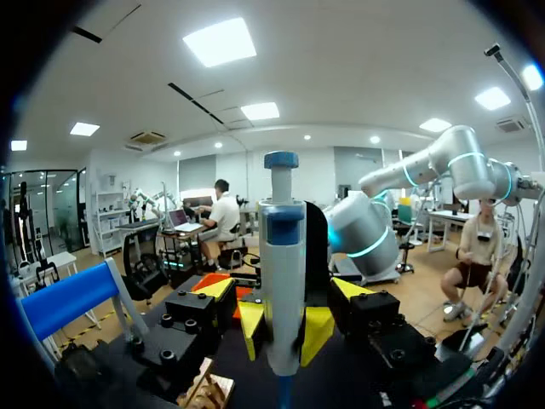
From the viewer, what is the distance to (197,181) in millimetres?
5642

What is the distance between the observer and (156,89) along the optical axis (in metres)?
1.50

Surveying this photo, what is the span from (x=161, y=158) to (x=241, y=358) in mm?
6197

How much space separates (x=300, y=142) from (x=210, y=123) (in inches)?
100.24

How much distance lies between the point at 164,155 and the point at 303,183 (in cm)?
440.0

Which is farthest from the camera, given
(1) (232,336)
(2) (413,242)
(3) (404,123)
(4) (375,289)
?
(2) (413,242)

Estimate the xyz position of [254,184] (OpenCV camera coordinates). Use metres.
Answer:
(-0.825, -0.877, 5.443)

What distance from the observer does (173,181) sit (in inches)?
222.21

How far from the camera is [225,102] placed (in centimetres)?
240.8

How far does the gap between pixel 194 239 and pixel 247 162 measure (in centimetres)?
326.3

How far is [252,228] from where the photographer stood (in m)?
4.11

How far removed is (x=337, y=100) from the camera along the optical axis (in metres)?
2.43

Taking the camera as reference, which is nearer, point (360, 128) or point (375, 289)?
point (375, 289)

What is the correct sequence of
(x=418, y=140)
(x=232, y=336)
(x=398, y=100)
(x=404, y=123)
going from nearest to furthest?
(x=232, y=336), (x=398, y=100), (x=404, y=123), (x=418, y=140)

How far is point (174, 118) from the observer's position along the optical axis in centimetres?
252.2

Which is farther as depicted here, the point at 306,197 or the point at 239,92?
the point at 306,197

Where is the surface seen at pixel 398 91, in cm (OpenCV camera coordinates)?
(172.8, -178.7, 177.6)

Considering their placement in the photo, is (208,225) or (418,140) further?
(418,140)

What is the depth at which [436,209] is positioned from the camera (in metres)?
3.35

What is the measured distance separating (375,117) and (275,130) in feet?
7.17

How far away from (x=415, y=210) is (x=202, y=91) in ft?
15.05

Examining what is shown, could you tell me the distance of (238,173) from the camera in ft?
17.97

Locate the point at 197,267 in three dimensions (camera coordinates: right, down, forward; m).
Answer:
(-1.308, 0.852, 2.510)
